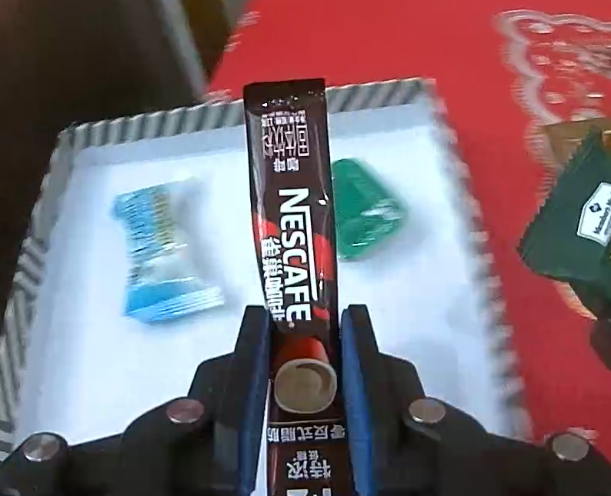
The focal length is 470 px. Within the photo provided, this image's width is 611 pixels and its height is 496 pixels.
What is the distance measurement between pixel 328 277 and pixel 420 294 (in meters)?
0.108

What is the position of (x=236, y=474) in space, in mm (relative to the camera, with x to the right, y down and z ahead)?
(-11, 38, 72)

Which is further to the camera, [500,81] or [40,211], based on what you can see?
[500,81]

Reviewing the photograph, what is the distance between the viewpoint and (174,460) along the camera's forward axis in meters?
0.072

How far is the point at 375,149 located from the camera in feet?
0.869

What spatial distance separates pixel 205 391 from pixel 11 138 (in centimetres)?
40.8

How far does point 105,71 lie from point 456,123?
44.1 cm

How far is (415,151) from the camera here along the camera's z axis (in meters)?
0.261

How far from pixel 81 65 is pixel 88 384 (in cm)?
40.3

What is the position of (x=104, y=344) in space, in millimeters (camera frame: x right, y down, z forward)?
(-102, 51, 223)

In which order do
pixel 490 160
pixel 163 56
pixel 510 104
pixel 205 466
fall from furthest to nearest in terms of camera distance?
1. pixel 163 56
2. pixel 510 104
3. pixel 490 160
4. pixel 205 466

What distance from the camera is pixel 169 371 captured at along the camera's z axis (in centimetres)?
21.3

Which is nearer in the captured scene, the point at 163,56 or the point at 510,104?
the point at 510,104

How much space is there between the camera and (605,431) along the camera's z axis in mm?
174

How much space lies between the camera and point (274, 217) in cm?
12.8

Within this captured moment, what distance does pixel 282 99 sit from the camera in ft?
0.439

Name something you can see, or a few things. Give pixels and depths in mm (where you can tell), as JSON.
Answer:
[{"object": "brown Nescafe coffee stick", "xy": [292, 208], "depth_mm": 129}, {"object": "blue-white candy", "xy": [165, 246], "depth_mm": 223}, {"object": "green candy", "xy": [366, 219], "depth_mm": 224}, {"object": "white tray", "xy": [234, 123]}]

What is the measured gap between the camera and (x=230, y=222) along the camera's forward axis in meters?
0.253
